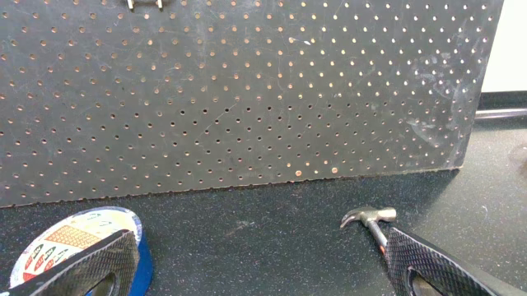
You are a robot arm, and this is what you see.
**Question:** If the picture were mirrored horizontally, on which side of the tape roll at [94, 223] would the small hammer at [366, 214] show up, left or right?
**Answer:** left

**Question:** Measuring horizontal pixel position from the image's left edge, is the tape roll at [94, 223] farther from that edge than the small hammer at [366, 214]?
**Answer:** no

